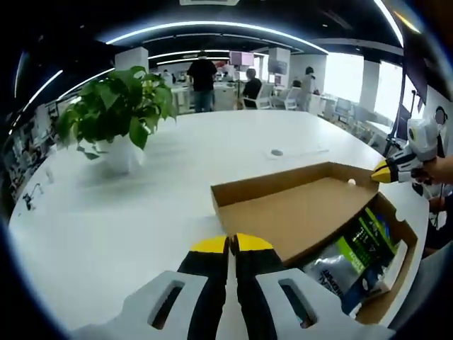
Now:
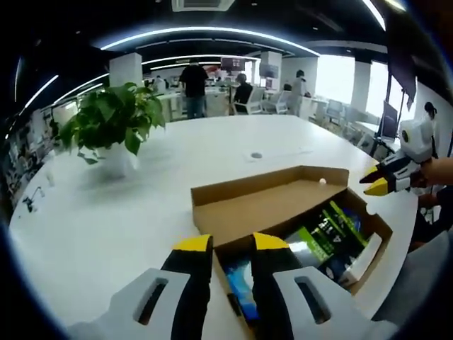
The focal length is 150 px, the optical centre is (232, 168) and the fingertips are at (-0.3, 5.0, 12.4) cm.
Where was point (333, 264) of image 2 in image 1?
[368, 275]
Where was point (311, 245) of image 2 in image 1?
[348, 256]
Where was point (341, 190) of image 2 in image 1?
[374, 195]
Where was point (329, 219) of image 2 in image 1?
[364, 227]
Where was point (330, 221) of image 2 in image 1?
[365, 229]
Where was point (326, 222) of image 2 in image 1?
[362, 230]
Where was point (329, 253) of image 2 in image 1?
[365, 264]
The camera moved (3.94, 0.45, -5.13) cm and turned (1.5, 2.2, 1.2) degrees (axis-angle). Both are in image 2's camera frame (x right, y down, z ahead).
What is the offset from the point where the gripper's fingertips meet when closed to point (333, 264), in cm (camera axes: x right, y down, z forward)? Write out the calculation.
Match in image 1: (368, 275)
Lens distortion: too large to triangulate
Depth by eye ≈ 15.3 cm
Right of the camera ≈ 15.3 cm
Down from the camera ≈ 14.5 cm
From the fingertips = (right, down, depth) - fingertips = (15.3, 14.5, 15.3) - (-0.3, 5.0, 12.4) = (15.6, 9.5, 2.9) cm
Between the fingers? no
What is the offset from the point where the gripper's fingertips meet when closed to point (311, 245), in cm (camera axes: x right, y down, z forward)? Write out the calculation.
Match in image 1: (348, 256)
Lens distortion: too large to triangulate
Depth by eye ≈ 18.9 cm
Right of the camera ≈ 12.4 cm
Down from the camera ≈ 12.0 cm
From the fingertips = (right, down, depth) - fingertips = (12.4, 12.0, 18.9) - (-0.3, 5.0, 12.4) = (12.7, 7.0, 6.5) cm
Between the fingers? no
